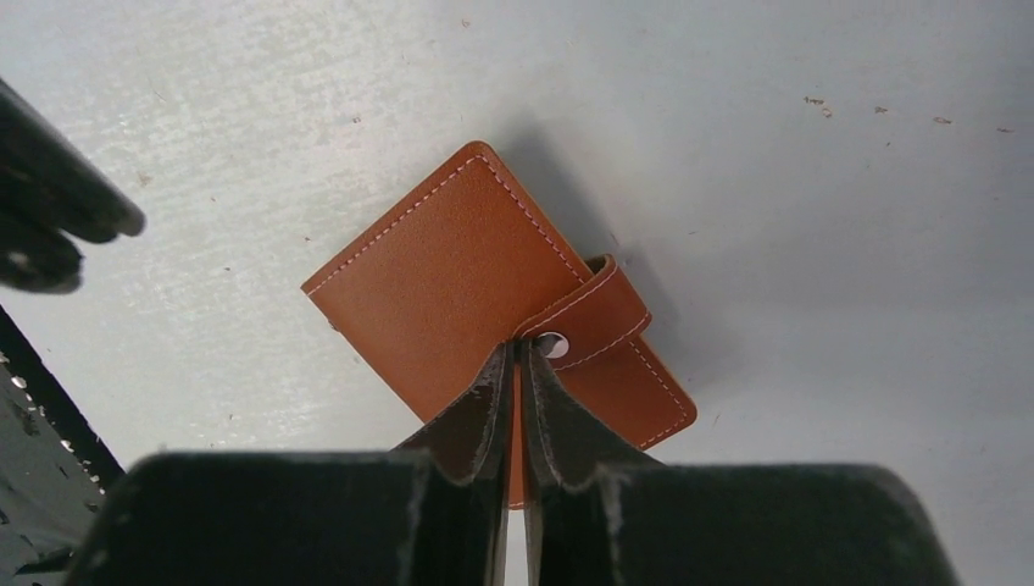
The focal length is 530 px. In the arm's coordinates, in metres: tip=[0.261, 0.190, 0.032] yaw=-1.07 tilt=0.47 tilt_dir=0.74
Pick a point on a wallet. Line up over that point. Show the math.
Wallet: at (461, 277)
Spot straight below the gripper: (524, 317)
Error right in the picture: about -0.015 m
Error up in the picture: about 0.022 m
Picture right, in the arm's axes = (cos(yaw), sin(yaw)) = (cos(-1.07), sin(-1.07)) = (0.480, -0.877)
Picture up, in the arm's axes = (-sin(yaw), cos(yaw)) = (0.877, 0.480)
Move = error right * picture right + error up * picture up = -0.015 * (0.480, -0.877) + 0.022 * (0.877, 0.480) = (0.012, 0.024) m
Goal = tip + move = (0.261, 0.190) + (0.012, 0.024) = (0.273, 0.214) m
Distance to move = sqrt(0.012^2 + 0.024^2) = 0.027 m
Lined up before moving (within 0.02 m)? 0.027 >= 0.02, so no
